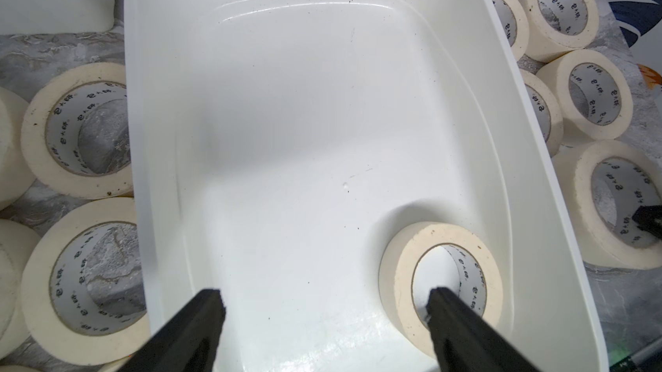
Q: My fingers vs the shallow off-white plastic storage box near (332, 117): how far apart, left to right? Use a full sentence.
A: The left/right displacement of the shallow off-white plastic storage box near (332, 117) relative to the tool tip is 0.8 cm right.
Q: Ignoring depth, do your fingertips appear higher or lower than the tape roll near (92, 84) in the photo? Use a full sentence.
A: The fingertips are lower in the photo.
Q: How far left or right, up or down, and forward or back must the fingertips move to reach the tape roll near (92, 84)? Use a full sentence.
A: Along the gripper's own axes, the tape roll near (92, 84) is offset from the fingertips by 20.6 cm left, 3.6 cm up and 17.2 cm forward.
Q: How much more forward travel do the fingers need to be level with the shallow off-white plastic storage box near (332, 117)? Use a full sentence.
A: The approach depth from the fingertips to the shallow off-white plastic storage box near (332, 117) is about 22.4 cm.
